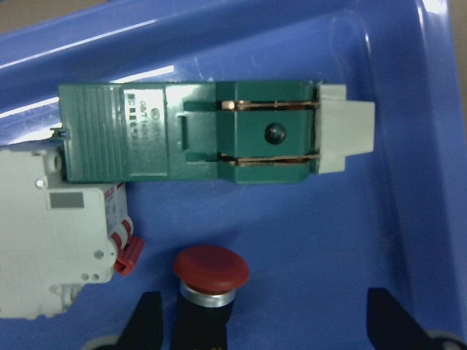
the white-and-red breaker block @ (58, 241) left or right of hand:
Left.
